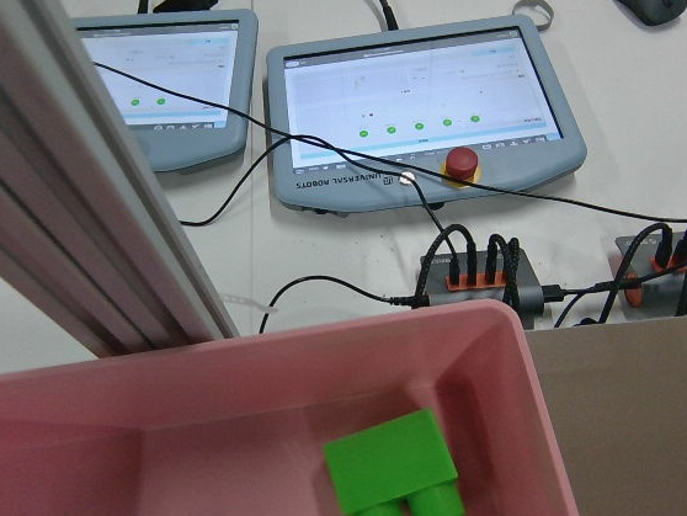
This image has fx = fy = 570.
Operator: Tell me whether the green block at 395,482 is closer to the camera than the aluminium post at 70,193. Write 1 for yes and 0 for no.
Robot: 0
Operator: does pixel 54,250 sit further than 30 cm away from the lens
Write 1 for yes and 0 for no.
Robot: 0
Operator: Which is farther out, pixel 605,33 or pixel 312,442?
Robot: Pixel 605,33
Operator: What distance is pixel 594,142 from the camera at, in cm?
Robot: 58.9 cm
